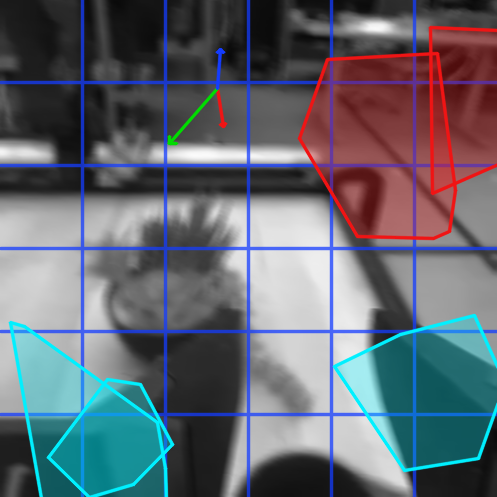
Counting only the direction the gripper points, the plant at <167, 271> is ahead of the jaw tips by 24 centimetres.
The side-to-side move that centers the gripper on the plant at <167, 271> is 9 centimetres to the left.
